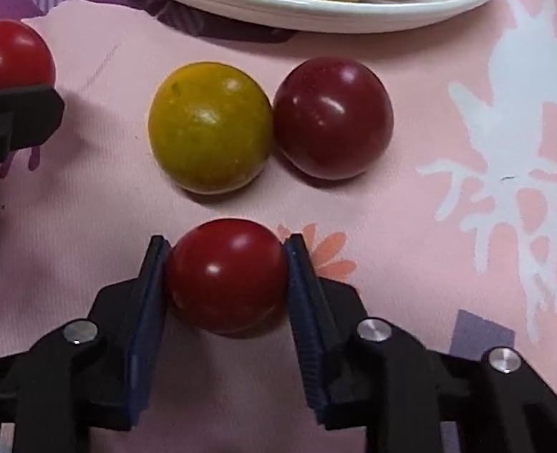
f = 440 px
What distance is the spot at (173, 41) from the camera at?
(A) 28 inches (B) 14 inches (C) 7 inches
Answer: C
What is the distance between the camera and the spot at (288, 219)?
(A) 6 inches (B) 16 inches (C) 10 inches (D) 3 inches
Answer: A
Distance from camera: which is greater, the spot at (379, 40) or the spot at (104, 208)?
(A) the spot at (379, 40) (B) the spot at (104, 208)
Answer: A
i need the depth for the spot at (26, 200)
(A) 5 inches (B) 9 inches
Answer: A
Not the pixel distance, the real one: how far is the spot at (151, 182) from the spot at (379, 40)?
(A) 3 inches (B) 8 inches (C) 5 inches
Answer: C
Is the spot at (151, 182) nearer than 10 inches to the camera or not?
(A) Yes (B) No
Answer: A
